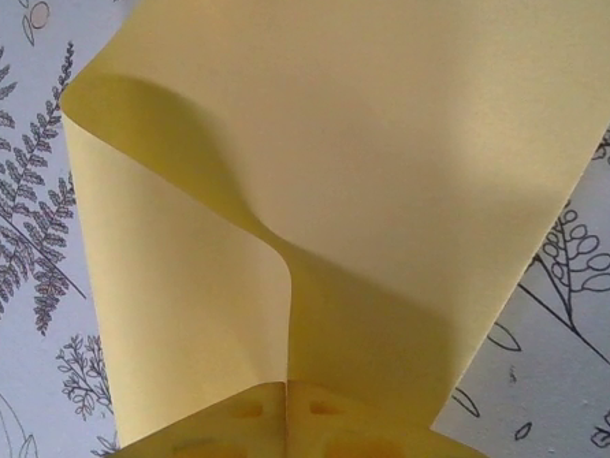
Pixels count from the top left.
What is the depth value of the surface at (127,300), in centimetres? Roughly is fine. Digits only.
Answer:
11
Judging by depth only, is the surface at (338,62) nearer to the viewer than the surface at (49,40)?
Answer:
yes
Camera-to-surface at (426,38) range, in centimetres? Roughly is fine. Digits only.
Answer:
9
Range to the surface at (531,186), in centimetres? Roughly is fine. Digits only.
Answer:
8
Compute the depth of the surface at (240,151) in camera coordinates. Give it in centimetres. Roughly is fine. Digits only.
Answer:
10
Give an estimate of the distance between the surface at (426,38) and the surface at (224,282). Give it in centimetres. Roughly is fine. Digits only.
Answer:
6
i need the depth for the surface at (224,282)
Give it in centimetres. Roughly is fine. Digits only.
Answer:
10
